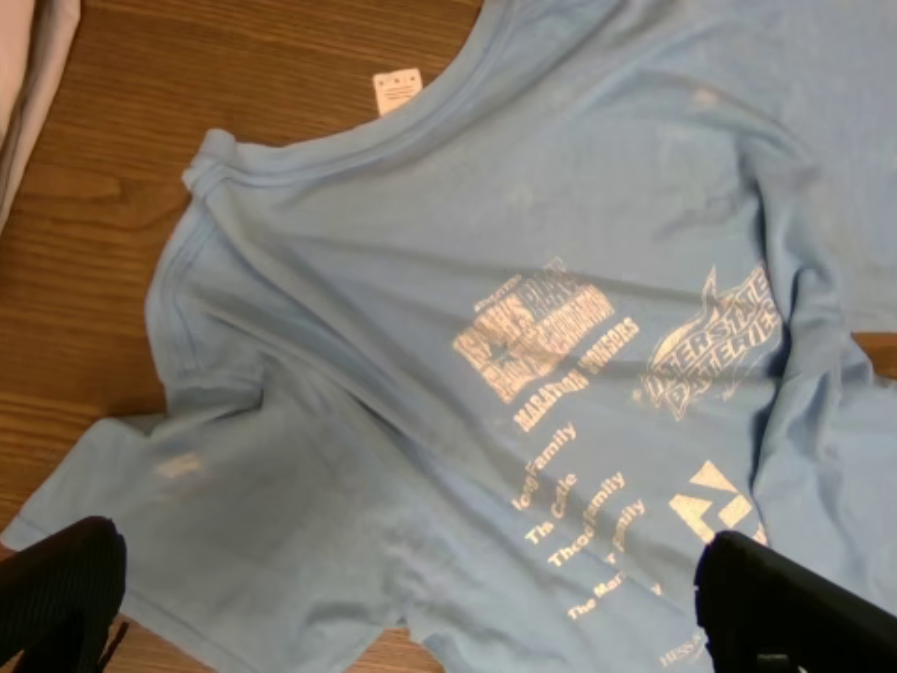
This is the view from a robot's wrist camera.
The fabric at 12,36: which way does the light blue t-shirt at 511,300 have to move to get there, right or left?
Left
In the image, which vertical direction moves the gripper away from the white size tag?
Down
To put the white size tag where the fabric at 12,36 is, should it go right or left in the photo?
Left
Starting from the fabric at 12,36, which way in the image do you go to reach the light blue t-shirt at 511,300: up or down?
Down
